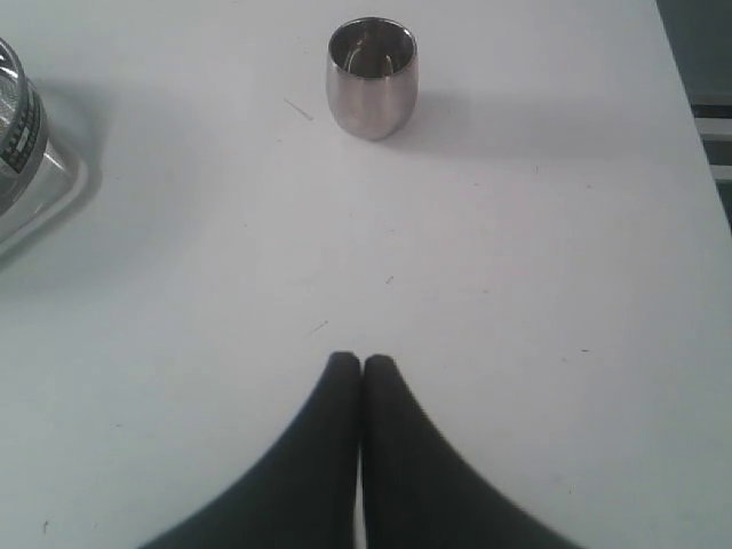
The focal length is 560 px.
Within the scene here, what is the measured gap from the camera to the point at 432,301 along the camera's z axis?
40.1 cm

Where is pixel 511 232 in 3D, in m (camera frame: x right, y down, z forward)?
(0.112, -0.014, 0.428)

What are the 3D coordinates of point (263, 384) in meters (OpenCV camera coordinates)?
(-0.067, 0.088, 0.373)

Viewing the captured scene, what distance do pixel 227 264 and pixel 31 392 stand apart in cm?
15.0

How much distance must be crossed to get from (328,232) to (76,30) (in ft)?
1.12

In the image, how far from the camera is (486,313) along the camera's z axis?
395 millimetres

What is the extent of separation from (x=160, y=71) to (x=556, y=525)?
1.571 ft

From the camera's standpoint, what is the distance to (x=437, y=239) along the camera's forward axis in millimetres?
426

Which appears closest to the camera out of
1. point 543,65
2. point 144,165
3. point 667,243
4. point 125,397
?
point 125,397

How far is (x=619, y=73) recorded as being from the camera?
1.665 ft

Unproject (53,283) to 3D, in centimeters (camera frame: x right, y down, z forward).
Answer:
(-22.6, 2.3, 41.4)

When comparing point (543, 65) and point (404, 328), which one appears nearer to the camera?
point (404, 328)

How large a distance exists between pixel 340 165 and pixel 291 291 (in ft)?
0.39

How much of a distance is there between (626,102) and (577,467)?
31.3cm

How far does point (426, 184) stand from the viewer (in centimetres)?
45.2

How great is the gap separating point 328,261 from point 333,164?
91mm

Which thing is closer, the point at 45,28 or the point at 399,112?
the point at 399,112

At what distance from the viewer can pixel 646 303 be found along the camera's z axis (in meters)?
0.40

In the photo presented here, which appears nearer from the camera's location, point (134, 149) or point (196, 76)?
point (134, 149)

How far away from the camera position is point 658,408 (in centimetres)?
36.1

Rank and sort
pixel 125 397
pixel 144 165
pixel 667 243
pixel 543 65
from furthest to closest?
pixel 543 65, pixel 144 165, pixel 667 243, pixel 125 397

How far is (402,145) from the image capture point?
0.47 meters

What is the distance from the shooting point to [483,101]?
0.49m
